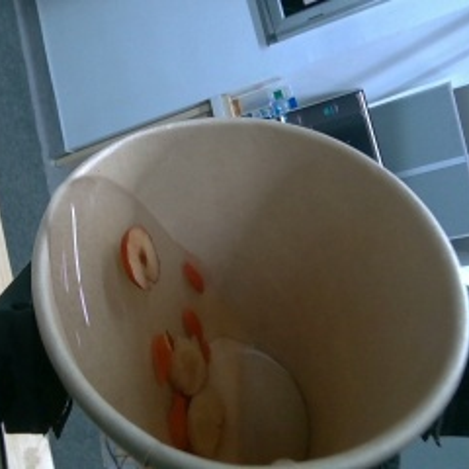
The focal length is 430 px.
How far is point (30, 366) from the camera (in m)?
0.074
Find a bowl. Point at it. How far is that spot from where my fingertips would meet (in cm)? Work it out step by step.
Where the fingertips would meet: pixel (218, 259), depth ≈ 11.2 cm
Bowl: pixel (327, 303), depth ≈ 10.4 cm
Forward = object depth − fingertip depth = 10.4 − 11.2 = -0.8 cm
Right of the fingertips ≈ 2.6 cm
Down from the fingertips ≈ 1.1 cm
Total distance = √(forward² + right² + down²) = √((-0.8)² + 2.6² + 1.1²) = 2.9 cm
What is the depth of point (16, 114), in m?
1.534
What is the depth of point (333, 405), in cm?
9.9
